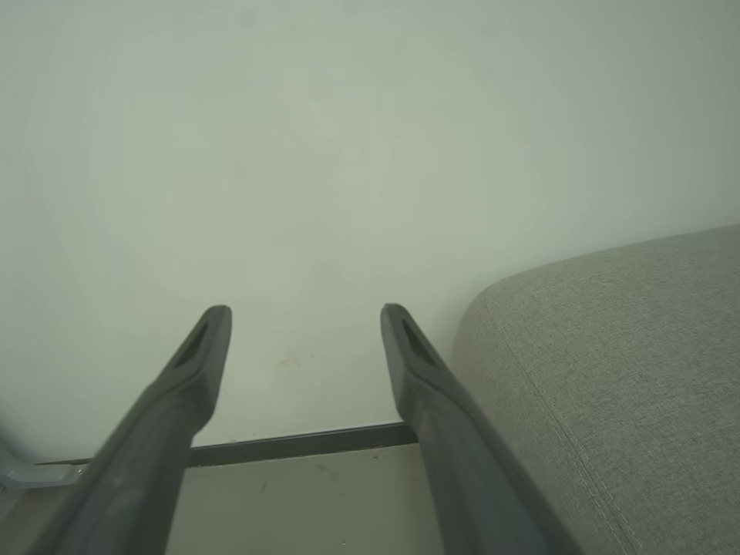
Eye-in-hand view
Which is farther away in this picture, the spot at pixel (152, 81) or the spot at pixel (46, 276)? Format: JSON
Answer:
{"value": "spot at pixel (46, 276)"}
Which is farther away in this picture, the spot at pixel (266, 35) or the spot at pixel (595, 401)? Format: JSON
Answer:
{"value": "spot at pixel (266, 35)"}
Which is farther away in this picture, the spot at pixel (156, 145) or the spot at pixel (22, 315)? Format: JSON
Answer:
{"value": "spot at pixel (22, 315)"}
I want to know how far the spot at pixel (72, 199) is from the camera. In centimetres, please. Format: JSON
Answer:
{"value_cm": 47.4}
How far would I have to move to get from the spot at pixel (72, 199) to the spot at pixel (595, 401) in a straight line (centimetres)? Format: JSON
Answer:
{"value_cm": 62.7}
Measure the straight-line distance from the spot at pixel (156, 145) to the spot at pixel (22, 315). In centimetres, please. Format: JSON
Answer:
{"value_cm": 39.1}
